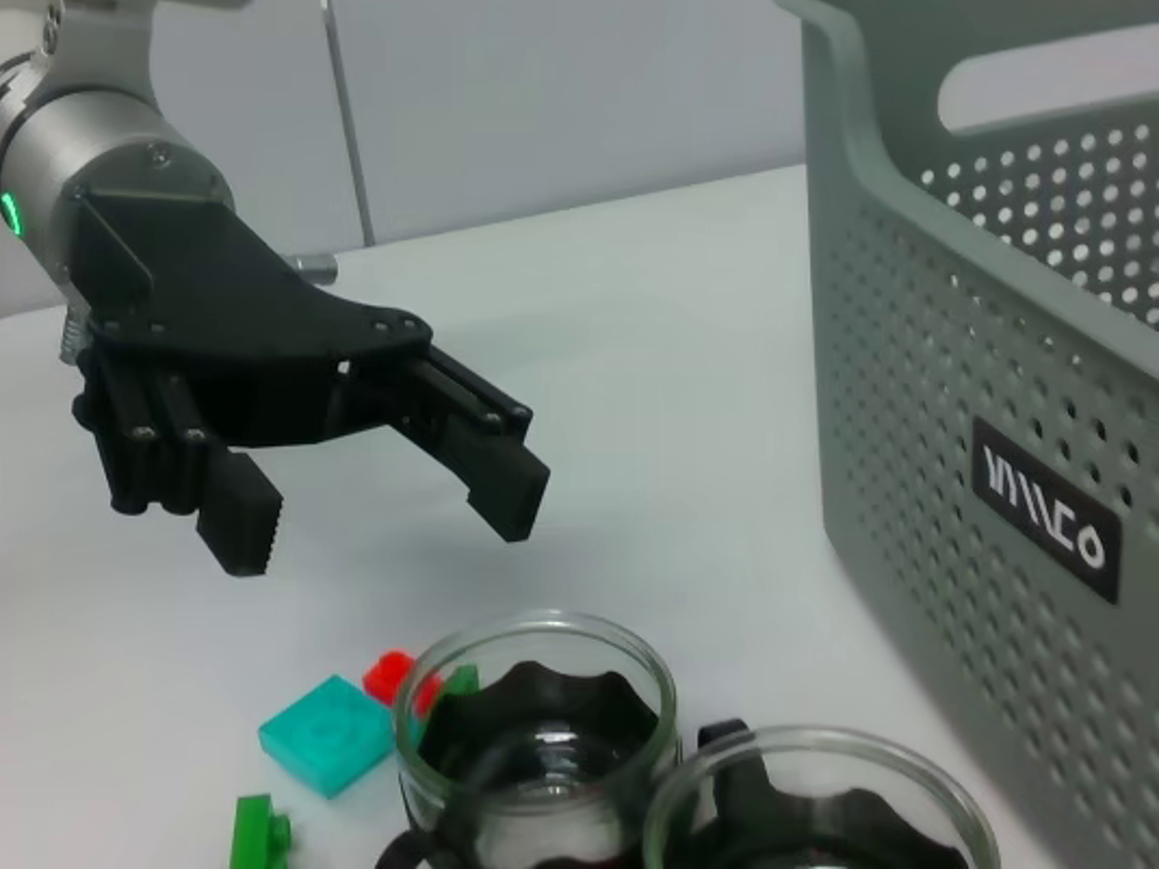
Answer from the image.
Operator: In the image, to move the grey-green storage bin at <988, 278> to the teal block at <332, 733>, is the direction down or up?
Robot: down
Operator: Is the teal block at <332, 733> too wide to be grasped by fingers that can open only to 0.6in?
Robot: yes
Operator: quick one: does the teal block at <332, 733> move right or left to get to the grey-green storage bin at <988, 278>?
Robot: right
